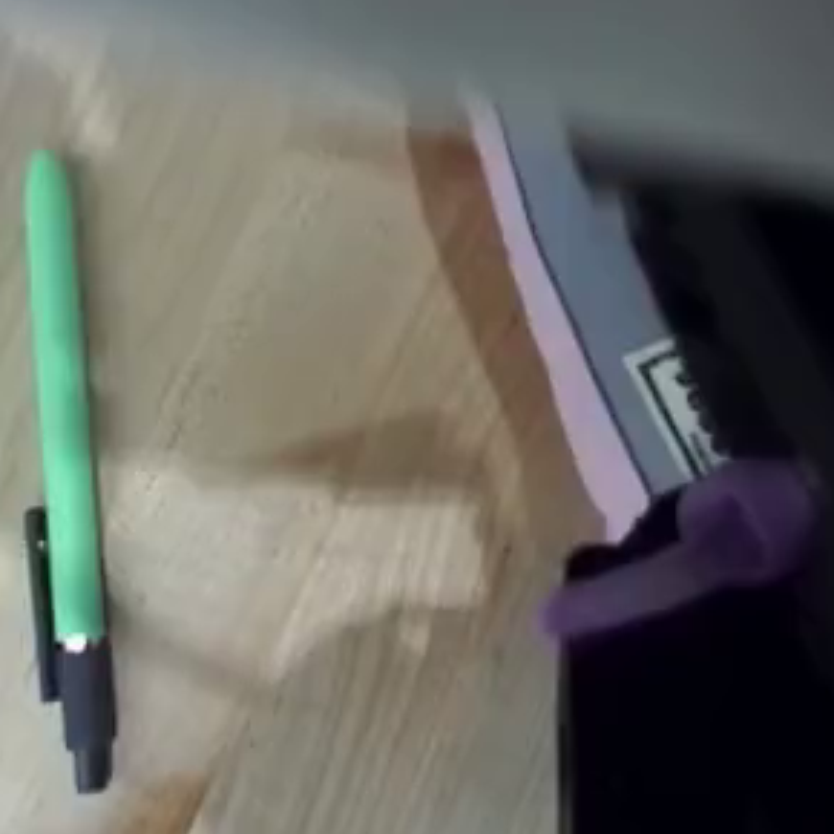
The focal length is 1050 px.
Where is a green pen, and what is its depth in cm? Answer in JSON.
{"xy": [61, 458], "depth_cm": 23.7}
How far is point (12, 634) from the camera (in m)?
0.24
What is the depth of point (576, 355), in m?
0.20
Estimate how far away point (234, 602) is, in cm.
24.5
